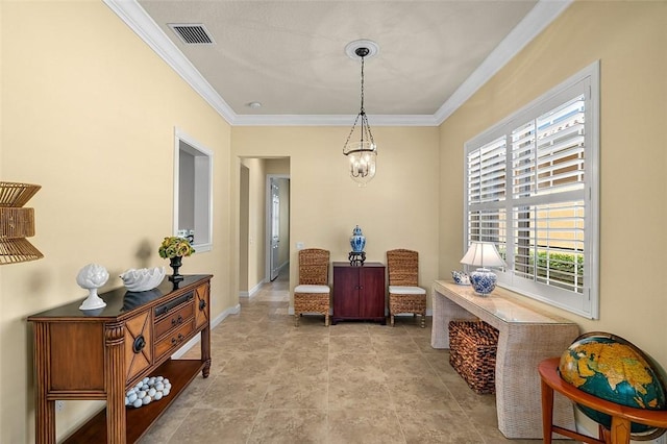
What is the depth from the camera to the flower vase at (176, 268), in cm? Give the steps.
Edge pixels: (176, 256), (176, 284)
Physical size parallel to the image plane ≈ 23.4 cm
Size in the image = 284 - 256 = 28 px
Focal length ≈ 310 px
Depth = focal length × physical size / size in the image = 310 × 23.4 / 28 = 259.1 cm
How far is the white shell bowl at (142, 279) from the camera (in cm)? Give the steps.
Edge pixels: (120, 278), (166, 274)
Physical size parallel to the image plane ≈ 31.5 cm
Size in the image = √((166 - 120)² + (278 - 274)²) = 46 px
Depth = focal length × physical size / size in the image = 310 × 31.5 / 46 = 212.3 cm
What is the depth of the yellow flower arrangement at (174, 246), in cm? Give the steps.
Edge pixels: (158, 252), (193, 247)
Physical size parallel to the image plane ≈ 30.2 cm
Size in the image = √((193 - 158)² + (252 - 247)²) = 35 px
Depth = focal length × physical size / size in the image = 310 × 30.2 / 35 = 267.5 cm
